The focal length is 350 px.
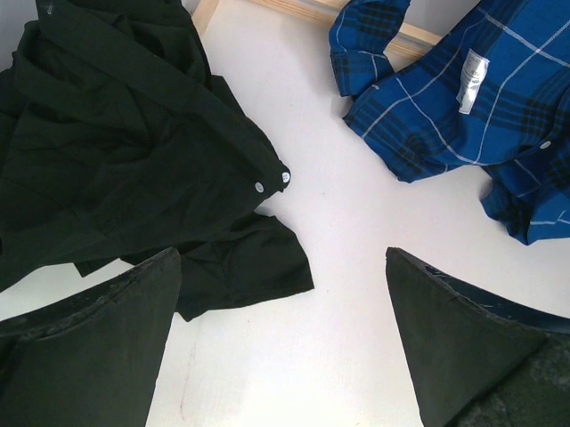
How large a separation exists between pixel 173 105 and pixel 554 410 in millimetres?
311

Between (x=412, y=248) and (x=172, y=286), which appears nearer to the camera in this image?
(x=172, y=286)

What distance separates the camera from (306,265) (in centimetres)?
36.8

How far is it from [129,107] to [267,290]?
0.704 ft

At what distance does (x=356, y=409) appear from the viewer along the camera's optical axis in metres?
0.341

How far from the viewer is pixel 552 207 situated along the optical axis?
1.232 feet

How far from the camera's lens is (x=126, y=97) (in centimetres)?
29.6

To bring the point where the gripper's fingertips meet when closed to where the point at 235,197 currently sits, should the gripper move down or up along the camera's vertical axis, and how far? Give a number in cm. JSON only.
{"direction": "up", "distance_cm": 3.4}

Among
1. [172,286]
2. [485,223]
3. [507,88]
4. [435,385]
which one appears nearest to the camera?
[435,385]

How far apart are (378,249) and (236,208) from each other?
0.168 meters

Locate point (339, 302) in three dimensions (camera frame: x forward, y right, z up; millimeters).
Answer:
(367, 55, -93)

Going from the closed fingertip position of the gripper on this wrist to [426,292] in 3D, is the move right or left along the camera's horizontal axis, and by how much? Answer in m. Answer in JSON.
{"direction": "right", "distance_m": 0.045}

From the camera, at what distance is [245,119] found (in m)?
0.388

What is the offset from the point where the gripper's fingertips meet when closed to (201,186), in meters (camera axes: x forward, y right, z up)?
(0.158, -0.074, 0.043)

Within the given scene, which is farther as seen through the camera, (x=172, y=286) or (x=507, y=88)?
(x=507, y=88)

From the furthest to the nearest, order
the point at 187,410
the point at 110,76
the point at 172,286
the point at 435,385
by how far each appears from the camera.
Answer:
the point at 187,410 > the point at 110,76 > the point at 172,286 > the point at 435,385

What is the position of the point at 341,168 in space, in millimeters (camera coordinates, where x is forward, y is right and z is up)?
(409, 63, 54)

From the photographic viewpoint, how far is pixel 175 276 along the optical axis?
0.143m

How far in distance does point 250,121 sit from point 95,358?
0.341m

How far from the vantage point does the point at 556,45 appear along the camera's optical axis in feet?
1.108

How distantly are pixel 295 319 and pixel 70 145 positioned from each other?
0.270m

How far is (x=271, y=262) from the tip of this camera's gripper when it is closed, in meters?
0.214

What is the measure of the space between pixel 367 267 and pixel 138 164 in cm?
25.2

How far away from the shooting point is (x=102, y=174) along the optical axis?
272mm

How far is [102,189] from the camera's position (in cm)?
26.8

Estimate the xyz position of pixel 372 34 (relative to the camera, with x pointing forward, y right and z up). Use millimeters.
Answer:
(428, 106, 224)

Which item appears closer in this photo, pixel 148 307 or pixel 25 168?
pixel 148 307
